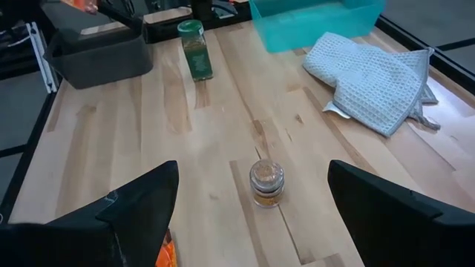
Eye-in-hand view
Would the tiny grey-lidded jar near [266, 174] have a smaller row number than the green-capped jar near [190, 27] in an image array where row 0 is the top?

no

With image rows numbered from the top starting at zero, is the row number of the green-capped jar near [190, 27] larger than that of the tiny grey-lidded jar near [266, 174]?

no

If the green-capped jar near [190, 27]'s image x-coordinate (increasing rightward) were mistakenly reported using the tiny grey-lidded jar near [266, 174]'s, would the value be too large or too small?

too large

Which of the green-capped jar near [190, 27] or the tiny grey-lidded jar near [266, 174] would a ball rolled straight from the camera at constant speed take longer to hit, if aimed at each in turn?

the green-capped jar

